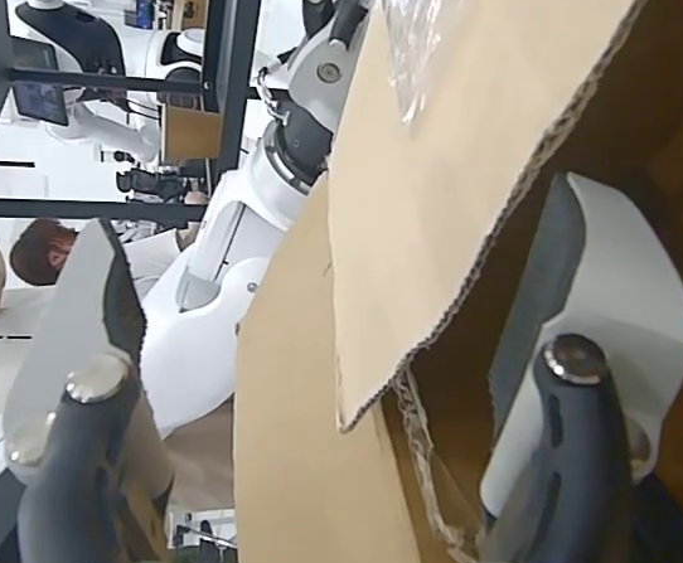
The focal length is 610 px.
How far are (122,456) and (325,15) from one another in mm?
230

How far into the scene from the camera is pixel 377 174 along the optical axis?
0.568 ft

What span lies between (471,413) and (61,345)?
124 mm

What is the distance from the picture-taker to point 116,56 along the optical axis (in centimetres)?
127.2

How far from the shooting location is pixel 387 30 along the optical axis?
0.561 ft

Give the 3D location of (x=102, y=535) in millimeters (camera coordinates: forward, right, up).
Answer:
(71, -26, -27)

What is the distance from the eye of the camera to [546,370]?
0.268 ft

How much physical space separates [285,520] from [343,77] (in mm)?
181

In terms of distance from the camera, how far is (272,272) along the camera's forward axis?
281mm

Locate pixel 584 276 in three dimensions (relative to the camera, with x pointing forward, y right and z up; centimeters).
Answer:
(8.7, 3.4, 0.0)

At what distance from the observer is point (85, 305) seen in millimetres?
101

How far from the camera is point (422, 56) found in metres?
0.15

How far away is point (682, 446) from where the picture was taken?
20.1cm

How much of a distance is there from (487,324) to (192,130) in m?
0.56

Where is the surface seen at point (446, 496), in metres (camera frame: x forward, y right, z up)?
(0.173, 0.028, -0.057)

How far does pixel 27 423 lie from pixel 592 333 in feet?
0.26

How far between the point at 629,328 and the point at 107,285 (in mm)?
81

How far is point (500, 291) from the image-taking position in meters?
0.21
